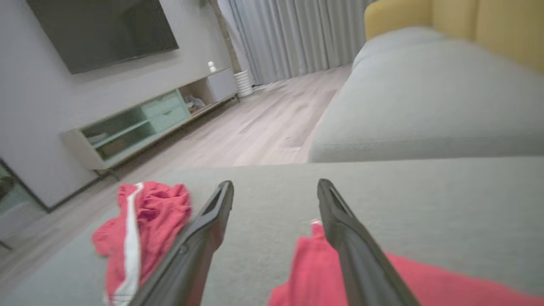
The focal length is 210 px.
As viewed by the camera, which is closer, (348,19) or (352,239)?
(352,239)

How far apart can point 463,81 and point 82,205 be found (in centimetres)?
226.6

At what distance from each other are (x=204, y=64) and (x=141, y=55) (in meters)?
0.973

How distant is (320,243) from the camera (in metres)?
0.157

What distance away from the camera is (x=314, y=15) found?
2.965 meters

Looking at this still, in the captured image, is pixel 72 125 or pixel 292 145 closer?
pixel 292 145

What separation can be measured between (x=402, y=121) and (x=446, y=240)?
1.129 feet

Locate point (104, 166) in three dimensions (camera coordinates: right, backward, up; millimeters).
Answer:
(-1365, -1667, 28)

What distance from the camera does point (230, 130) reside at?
199.8 centimetres

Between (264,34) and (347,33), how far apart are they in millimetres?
1290

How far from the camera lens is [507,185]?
0.212 metres

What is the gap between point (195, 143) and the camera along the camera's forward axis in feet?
6.480

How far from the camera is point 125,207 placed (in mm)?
315

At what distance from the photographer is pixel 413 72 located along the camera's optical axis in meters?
0.653

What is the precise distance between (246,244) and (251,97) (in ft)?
10.132

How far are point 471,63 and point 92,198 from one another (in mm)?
2340

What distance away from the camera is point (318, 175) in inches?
13.28

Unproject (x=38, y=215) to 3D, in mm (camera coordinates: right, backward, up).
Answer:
(-1890, -1592, -363)

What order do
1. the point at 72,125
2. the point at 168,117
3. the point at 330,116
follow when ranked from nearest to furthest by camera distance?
the point at 330,116, the point at 72,125, the point at 168,117

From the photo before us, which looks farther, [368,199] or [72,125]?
[72,125]

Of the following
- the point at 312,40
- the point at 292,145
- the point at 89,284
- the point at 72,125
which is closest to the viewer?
the point at 89,284

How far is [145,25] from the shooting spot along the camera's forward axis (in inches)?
81.75

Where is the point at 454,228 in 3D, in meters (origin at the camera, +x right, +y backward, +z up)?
(0.166, -0.185, -0.054)
